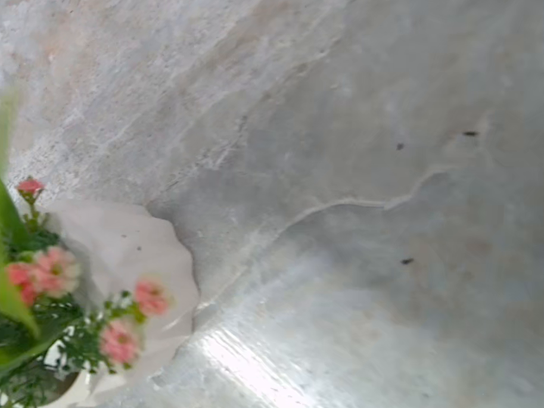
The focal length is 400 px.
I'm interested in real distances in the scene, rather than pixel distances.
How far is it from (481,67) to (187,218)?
13.2 centimetres

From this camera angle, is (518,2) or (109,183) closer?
(518,2)

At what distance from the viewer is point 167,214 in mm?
212

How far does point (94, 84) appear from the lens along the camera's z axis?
228 millimetres

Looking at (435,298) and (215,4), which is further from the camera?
(215,4)

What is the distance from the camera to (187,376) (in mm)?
203

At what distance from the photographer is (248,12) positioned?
20.5 cm

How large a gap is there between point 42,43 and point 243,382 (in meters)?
0.23

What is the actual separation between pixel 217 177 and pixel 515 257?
12.1 cm

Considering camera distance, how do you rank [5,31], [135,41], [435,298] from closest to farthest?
1. [435,298]
2. [135,41]
3. [5,31]

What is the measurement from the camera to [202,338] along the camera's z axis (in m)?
0.20

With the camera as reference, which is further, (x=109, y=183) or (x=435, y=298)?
(x=109, y=183)

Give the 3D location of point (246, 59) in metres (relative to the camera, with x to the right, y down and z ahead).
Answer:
(-0.015, -0.065, 0.204)

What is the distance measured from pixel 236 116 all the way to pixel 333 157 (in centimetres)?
5.0

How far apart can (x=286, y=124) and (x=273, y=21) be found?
4.6cm

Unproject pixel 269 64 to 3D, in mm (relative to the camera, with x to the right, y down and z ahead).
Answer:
(-4, -61, 200)

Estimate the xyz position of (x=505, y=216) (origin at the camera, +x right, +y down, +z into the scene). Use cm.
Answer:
(8.0, 0.5, 17.6)

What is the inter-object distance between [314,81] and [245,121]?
3.4 cm

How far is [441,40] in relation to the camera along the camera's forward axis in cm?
18.4

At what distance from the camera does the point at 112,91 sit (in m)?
0.22

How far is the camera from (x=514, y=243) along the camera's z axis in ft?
0.57

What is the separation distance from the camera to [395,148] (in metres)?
0.19

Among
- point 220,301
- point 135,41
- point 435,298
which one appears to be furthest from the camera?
point 135,41
